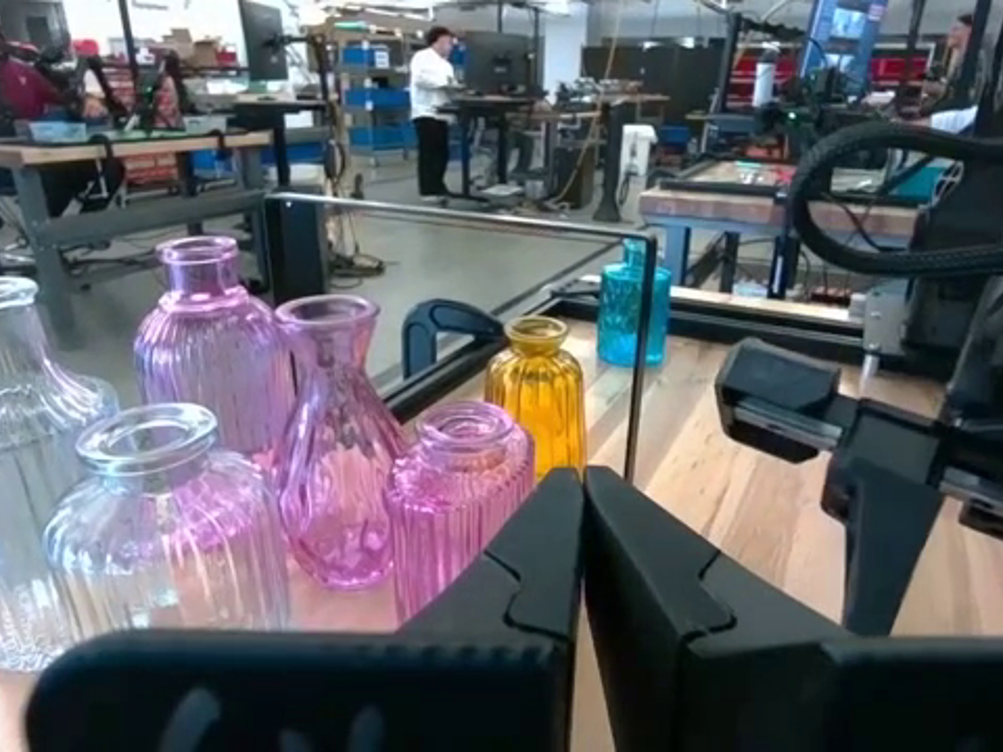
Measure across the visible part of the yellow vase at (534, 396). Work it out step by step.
Physical size ~ 5.5 cm
Edges: (485, 398), (584, 395)
Size in the image = sqrt((584 - 485)**2 + (398 - 395)**2) = 99 px
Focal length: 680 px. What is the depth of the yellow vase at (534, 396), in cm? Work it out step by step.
Depth = focal length * physical size / size in the image = 680 * 5.5 / 99 = 37.8 cm
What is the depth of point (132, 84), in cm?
327.2
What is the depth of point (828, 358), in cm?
64.1
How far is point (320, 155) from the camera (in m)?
4.749
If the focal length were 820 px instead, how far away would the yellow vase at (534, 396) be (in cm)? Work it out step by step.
Depth = focal length * physical size / size in the image = 820 * 5.5 / 99 = 45.6 cm
